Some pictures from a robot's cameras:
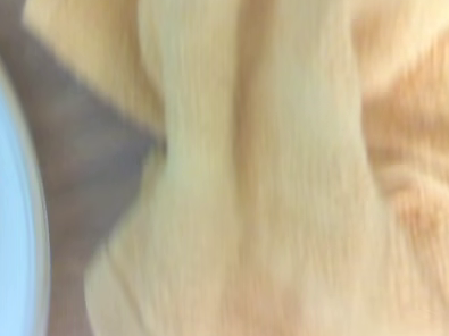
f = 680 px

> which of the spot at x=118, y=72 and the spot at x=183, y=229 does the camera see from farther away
The spot at x=118, y=72.
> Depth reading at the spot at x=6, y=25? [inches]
9.9 inches.
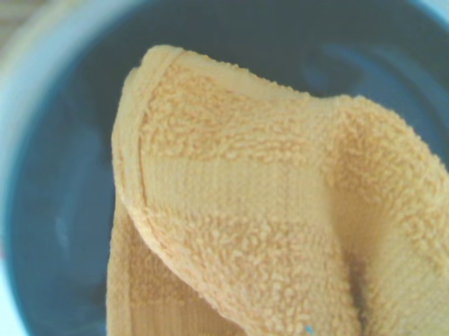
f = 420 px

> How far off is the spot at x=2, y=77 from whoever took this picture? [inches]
6.3 inches.
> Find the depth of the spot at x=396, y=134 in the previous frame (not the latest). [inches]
8.7 inches.
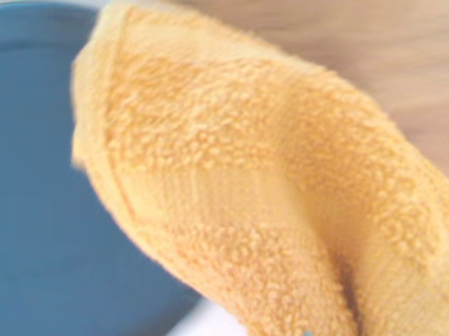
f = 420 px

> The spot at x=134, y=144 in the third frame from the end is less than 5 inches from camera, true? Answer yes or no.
No.
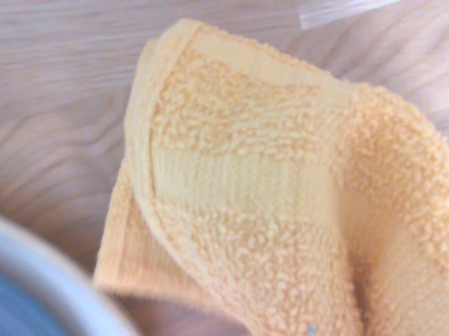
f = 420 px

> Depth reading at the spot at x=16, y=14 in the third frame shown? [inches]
8.6 inches.
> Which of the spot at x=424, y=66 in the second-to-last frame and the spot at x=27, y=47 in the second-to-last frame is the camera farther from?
The spot at x=424, y=66 in the second-to-last frame.
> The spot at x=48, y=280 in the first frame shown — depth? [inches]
9.1 inches.
